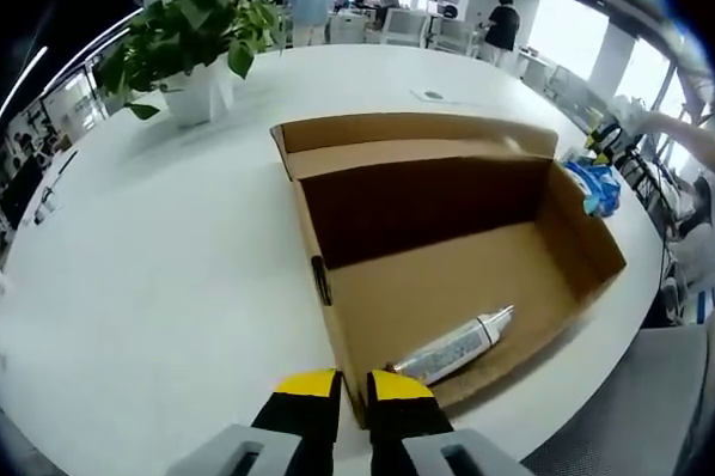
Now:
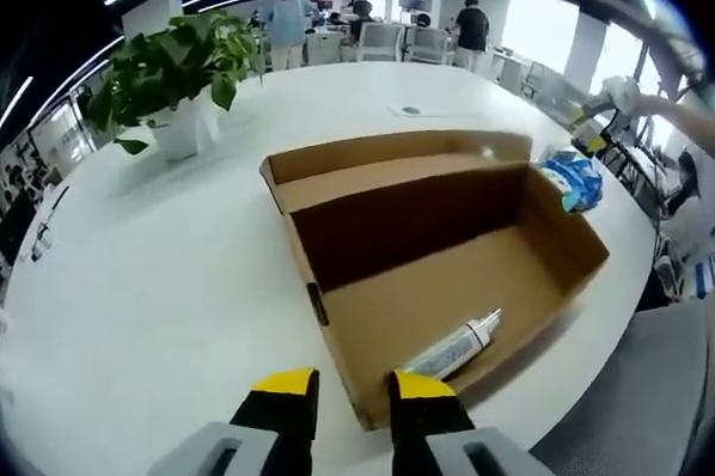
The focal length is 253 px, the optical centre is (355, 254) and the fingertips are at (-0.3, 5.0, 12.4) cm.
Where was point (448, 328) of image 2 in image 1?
[459, 320]
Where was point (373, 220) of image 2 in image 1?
[388, 196]
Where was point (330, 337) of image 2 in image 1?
[332, 318]
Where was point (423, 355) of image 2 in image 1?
[430, 347]
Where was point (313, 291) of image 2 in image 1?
[318, 265]
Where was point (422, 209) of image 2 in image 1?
[441, 192]
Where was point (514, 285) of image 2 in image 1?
[529, 282]
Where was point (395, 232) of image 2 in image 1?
[410, 212]
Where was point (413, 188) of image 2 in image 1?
[431, 167]
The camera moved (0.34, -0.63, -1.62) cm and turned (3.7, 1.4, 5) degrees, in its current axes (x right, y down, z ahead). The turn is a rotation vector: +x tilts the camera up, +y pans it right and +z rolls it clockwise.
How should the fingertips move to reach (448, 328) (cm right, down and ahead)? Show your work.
Same point in image 1: (459, 320)
Lens distortion: small
Corrected for the turn = (459, 320) rotated by (-3.7, -1.4, -5) degrees = (460, 328)
Disparity in x = 460 - 448 = 12 px
Pixels from centre = 460 - 355 = 105 px
Depth = (focal length * move right - pixels from centre * move ahead) / disparity = (253 * 0.34 - 105 * (-1.62)) / 12 = (86.02 - (-170.1)) / 12 = 256.12 / 12 = 21.3 cm
Right of the camera: about 8.6 cm
Down from the camera: about 6.8 cm
Offset = (right, down, depth) - fingertips = (8.6, 6.8, 21.3) - (-0.3, 5.0, 12.4) = (8.9, 1.8, 8.9) cm
Would closing now pinch that exact spot? no
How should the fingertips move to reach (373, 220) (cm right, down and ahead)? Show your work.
Same point in image 1: (388, 196)
Lens distortion: small
Corrected for the turn = (388, 196) rotated by (-3.7, -1.4, -5) degrees = (377, 211)
Disparity in y = 211 - 220 = -9 px, too small to triangulate
Estimated depth: about 21.9 cm
Right of the camera = (x - centre x) * depth / focal length = (373 - 355) * 21.9 / 253 = 1.6 cm
Down from the camera = (y - centre y) * depth / focal length = (220 - 254) * 21.9 / 253 = -2.9 cm
Offset = (right, down, depth) - fingertips = (1.6, -2.9, 21.9) - (-0.3, 5.0, 12.4) = (1.9, -7.9, 9.5) cm
Would closing now pinch that exact spot? no
